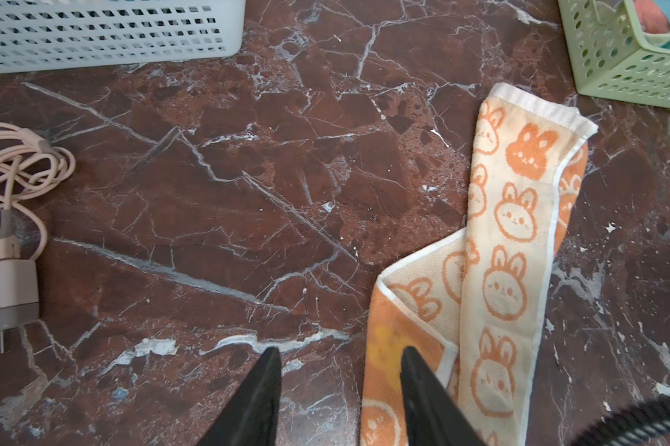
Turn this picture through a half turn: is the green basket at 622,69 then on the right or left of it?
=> left
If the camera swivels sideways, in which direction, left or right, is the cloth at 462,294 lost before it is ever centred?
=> left
